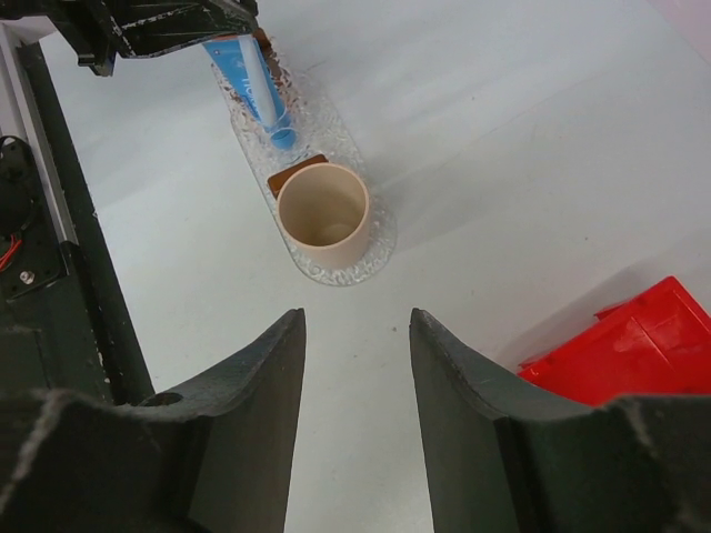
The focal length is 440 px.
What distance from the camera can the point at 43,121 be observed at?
561 millimetres

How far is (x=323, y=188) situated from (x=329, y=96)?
181mm

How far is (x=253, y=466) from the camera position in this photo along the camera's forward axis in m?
0.079

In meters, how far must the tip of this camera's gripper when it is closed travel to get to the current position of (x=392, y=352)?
0.292

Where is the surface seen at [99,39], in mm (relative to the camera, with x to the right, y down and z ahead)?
(-157, -138, 258)

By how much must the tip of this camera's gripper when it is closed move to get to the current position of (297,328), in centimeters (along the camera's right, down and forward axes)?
(-1.7, 0.0, -2.2)

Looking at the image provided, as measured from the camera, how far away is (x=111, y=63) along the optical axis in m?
0.266

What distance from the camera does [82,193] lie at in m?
0.523

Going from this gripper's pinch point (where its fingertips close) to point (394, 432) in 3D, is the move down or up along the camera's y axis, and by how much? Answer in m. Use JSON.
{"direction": "down", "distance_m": 0.138}

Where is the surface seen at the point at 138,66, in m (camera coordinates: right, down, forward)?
(-0.291, -0.266, 0.563)

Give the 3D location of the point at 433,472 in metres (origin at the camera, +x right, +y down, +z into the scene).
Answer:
(0.018, 0.050, 0.107)

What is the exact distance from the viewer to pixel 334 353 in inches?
17.22

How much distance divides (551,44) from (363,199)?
335 mm

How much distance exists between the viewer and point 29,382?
454mm

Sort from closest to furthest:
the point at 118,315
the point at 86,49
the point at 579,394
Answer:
1. the point at 86,49
2. the point at 579,394
3. the point at 118,315

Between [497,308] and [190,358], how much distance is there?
12.54 inches

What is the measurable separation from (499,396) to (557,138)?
0.477m

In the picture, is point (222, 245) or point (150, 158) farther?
point (150, 158)

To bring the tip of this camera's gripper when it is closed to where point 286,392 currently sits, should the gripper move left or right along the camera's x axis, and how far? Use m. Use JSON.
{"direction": "left", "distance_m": 0.018}

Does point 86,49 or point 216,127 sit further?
point 216,127

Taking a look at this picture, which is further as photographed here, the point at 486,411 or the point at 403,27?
the point at 403,27

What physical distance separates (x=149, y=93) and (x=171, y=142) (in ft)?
0.273

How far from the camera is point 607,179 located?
0.459 m

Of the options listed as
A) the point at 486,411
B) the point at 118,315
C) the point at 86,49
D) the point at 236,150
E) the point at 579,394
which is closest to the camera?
the point at 486,411

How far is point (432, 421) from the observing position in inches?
4.17

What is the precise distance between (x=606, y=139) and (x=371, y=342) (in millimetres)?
338

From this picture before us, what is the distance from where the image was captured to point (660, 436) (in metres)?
0.032
